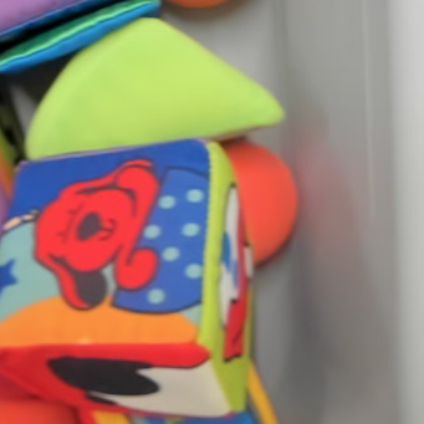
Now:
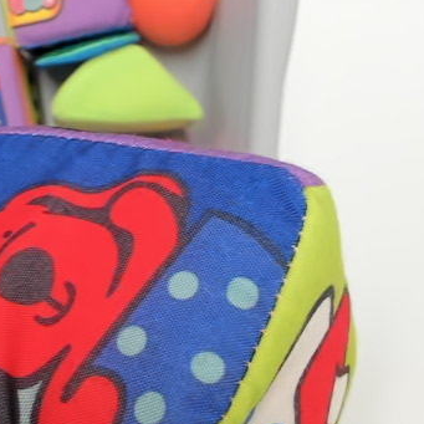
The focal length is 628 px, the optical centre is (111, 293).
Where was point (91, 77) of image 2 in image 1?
[88, 81]
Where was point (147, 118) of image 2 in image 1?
[192, 134]
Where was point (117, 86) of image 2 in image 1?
[134, 88]
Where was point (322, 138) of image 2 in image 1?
out of view
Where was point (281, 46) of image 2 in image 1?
out of view
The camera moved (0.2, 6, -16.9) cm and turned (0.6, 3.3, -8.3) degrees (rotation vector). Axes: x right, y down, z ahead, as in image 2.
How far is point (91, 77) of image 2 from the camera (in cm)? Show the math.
Same point in image 1: (88, 81)
Lens distortion: small
Without the rotation = (88, 81) rotated by (-0.6, -3.3, 8.3) degrees = (82, 84)
Disparity in x = 82 - 91 = -9 px, too small to triangulate
Estimated depth ≈ 40.7 cm
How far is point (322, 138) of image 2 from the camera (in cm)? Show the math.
Same point in image 1: out of view, so can't triangulate
Estimated depth ≈ 49.2 cm
